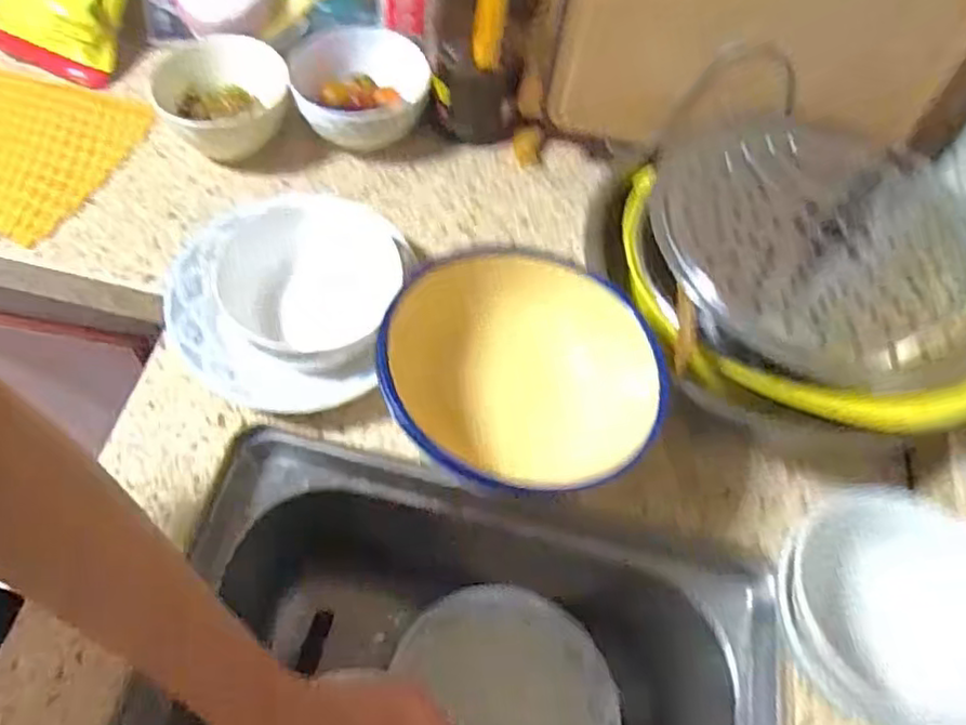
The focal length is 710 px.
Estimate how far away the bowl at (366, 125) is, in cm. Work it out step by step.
Edges: (290, 88), (431, 88)
Actual span ≈ 13.9 cm
Span in pixels = 431 - 290 = 141 px
Distance from the camera = focal length · actual span / span in pixels = 710 · 13.9 / 141 = 70.0 cm
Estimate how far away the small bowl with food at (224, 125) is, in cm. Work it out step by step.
Edges: (150, 97), (290, 97)
Actual span ≈ 13.7 cm
Span in pixels = 290 - 150 = 140 px
Distance from the camera = focal length · actual span / span in pixels = 710 · 13.7 / 140 = 69.5 cm
